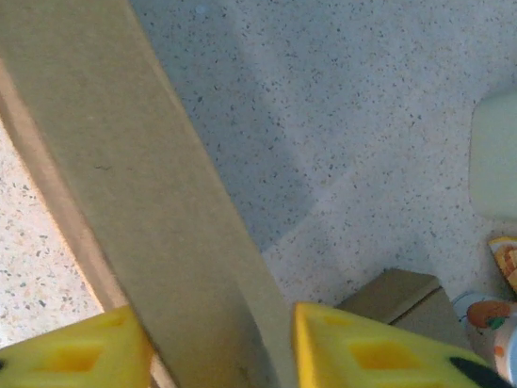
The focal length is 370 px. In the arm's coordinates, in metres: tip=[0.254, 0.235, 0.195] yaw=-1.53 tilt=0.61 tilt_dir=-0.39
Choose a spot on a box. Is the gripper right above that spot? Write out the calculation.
Box: at (405, 299)
Going straight down, the gripper lands at: (151, 252)
Gap right in the picture ≈ 0.176 m
Gap up in the picture ≈ -0.036 m
Picture right, in the arm's axes = (cos(yaw), sin(yaw)) = (cos(-1.53), sin(-1.53)) = (0.041, -0.999)
Picture up, in the arm's axes = (-sin(yaw), cos(yaw)) = (0.999, 0.041)
Move = gap right · picture right + gap up · picture up = 0.176 · (0.041, -0.999) + (-0.036) · (0.999, 0.041) = (-0.029, -0.177) m
Target = tip + move = (0.254, 0.235) + (-0.029, -0.177) = (0.225, 0.058) m
Length of the move = √((-0.029)² + (-0.177)²) = 0.179 m
Lined up (within 0.02 m)? 0.179 ≥ 0.02, so no
